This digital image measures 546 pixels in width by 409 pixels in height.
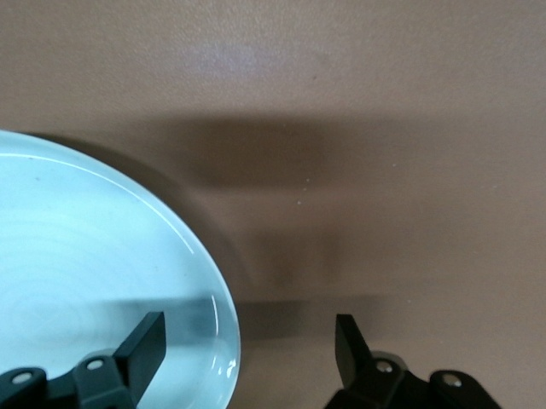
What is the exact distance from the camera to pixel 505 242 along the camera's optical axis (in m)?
0.16

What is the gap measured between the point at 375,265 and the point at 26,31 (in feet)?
0.57

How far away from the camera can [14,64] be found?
0.12 metres

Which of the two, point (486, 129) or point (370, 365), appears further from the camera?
point (486, 129)

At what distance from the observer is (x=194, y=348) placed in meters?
0.17

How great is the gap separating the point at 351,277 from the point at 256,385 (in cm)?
8.1

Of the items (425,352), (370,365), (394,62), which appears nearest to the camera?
(370,365)

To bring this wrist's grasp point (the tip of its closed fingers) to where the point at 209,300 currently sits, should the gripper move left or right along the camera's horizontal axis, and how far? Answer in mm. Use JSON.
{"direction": "left", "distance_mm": 20}

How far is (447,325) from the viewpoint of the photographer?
0.567ft

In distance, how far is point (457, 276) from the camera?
0.536ft

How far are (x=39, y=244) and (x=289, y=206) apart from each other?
0.370 ft

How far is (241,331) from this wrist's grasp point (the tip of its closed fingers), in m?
0.008

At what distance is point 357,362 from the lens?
0.12 m

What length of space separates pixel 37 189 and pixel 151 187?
47 millimetres

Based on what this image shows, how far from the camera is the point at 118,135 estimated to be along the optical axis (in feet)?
0.44

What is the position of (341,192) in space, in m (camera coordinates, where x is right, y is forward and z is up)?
(0.029, 0.147, 0.006)

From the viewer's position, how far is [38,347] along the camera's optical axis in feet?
0.53

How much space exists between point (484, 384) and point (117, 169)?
0.23m

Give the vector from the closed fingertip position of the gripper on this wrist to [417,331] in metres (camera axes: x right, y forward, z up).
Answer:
(0.086, 0.009, -0.006)

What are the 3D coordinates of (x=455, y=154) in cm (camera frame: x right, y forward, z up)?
(7.9, 14.4, 2.2)

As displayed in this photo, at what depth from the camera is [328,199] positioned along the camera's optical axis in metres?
0.15

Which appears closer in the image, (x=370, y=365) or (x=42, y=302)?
(x=370, y=365)

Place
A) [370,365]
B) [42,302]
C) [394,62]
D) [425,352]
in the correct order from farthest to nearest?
[425,352] → [42,302] → [394,62] → [370,365]

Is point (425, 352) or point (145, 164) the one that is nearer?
point (145, 164)

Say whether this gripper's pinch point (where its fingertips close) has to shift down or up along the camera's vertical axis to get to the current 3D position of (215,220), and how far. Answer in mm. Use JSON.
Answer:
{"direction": "up", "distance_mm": 53}

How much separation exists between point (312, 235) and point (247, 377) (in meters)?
0.09

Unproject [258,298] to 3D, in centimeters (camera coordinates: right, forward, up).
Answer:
(-0.8, 16.2, -4.6)
